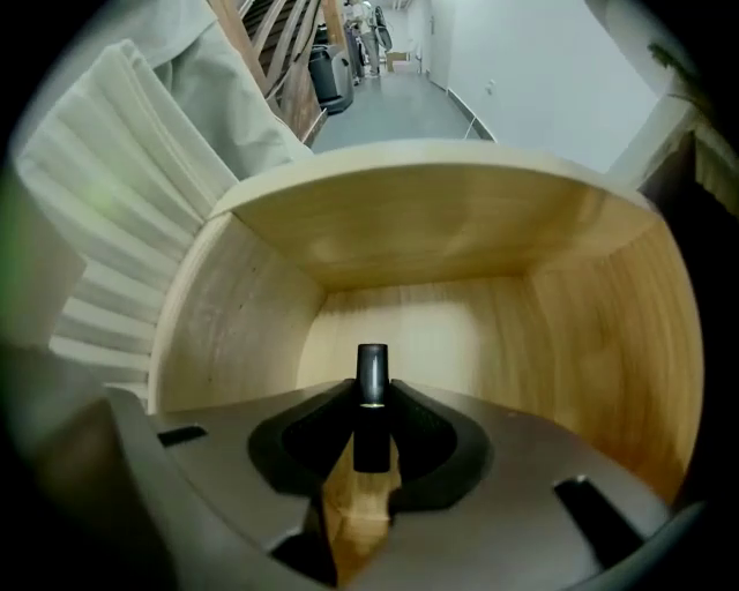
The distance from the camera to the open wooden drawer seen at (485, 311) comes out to 12.1 cm.
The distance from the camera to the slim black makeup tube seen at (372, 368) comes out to 10.4 cm.
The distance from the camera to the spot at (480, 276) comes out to 12.6 cm.
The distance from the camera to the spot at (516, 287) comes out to 12.0 cm.
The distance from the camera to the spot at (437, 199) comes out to 5.8 cm.
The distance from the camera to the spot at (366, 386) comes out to 10.1 cm.
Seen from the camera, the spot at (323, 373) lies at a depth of 13.0 cm.
